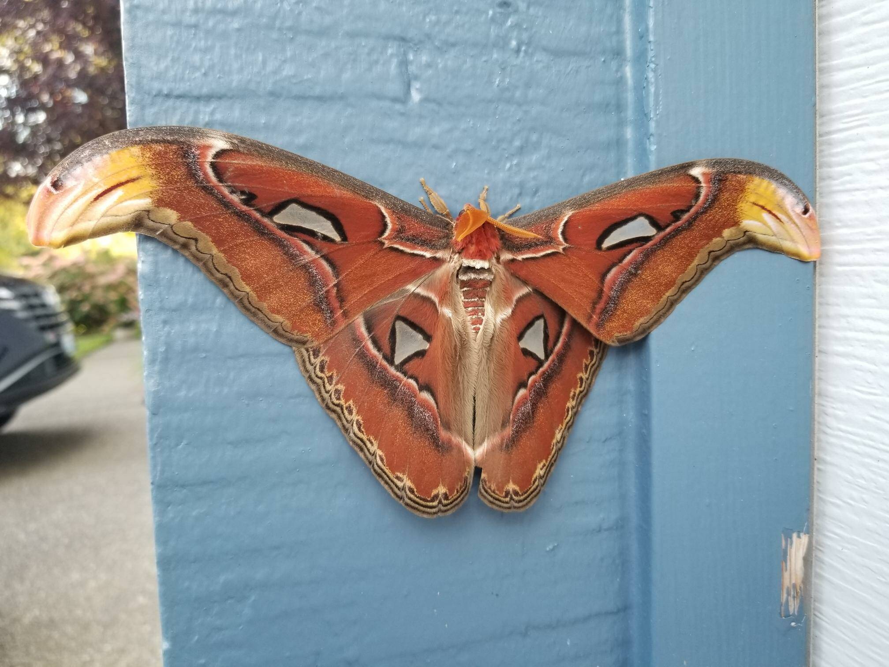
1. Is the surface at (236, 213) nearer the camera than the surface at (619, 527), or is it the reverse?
The surface at (236, 213).
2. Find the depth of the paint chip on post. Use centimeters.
25.3 centimeters.
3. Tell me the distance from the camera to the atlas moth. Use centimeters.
23.0 centimeters.
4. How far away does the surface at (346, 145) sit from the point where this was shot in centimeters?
22.7 centimeters.
